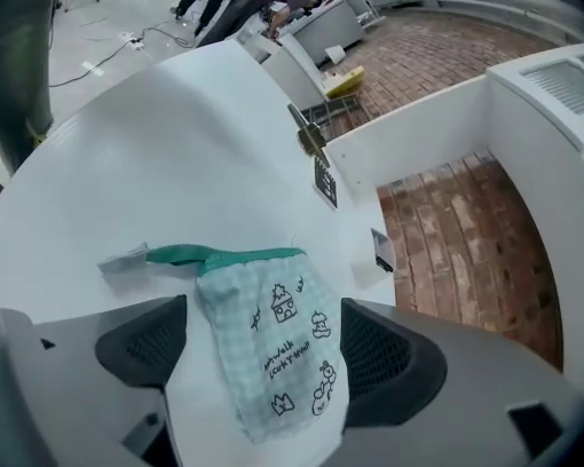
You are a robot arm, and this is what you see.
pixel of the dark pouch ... No dark pouch in this image.
